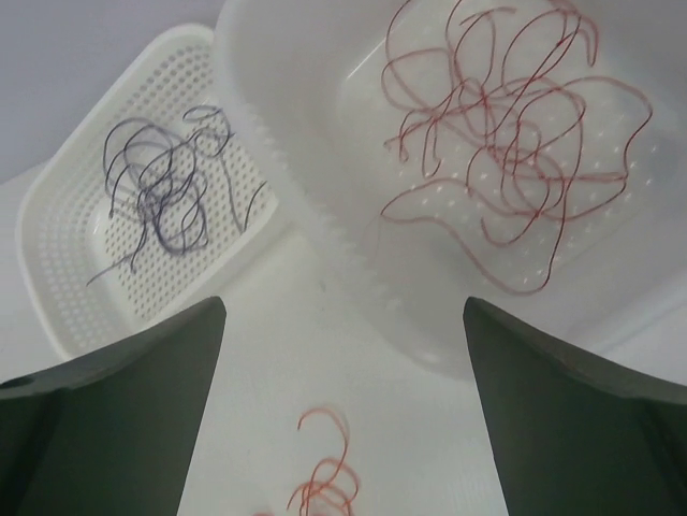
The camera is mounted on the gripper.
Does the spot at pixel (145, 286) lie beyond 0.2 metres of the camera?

Yep

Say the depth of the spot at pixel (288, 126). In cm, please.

34.7 centimetres

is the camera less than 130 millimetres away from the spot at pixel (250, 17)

Nope

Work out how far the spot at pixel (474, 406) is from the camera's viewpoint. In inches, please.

14.9 inches

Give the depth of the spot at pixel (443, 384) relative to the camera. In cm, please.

39.0 centimetres

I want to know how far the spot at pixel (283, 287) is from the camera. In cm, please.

46.0 centimetres

